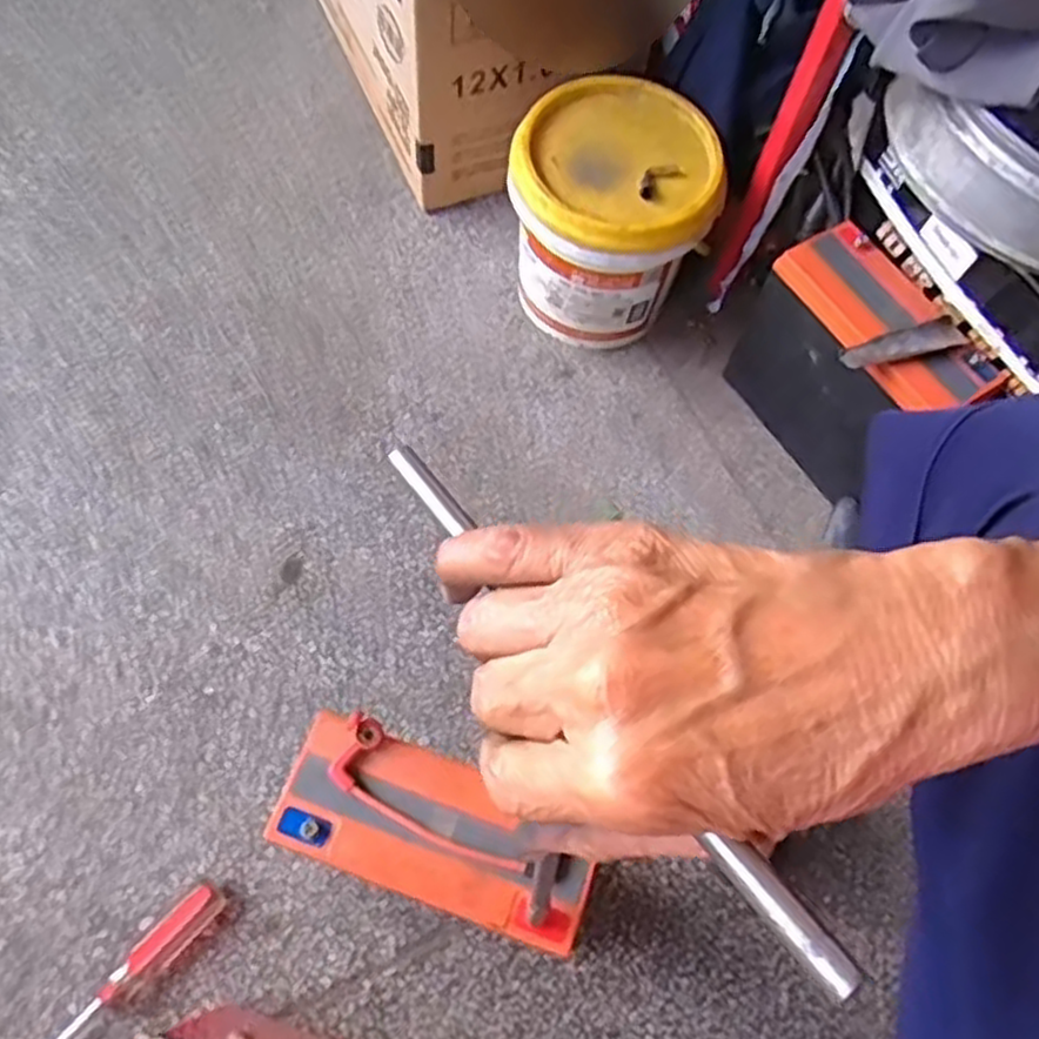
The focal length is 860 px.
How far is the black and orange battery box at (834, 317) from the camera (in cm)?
72.2
